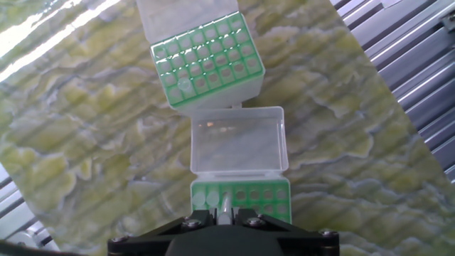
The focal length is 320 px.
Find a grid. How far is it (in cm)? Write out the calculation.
Position in the image: (207, 60)
Edge pixels: (160, 78), (252, 42)
Span in the image = sqrt((252 - 160)^2 + (78 - 42)^2) = 99 px
Real span: about 12.1 cm
Depth = focal length * real span / span in the image = 320 * 12.1 / 99 = 39.1 cm
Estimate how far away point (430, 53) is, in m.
0.524
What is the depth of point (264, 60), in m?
0.527
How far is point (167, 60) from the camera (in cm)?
39.8
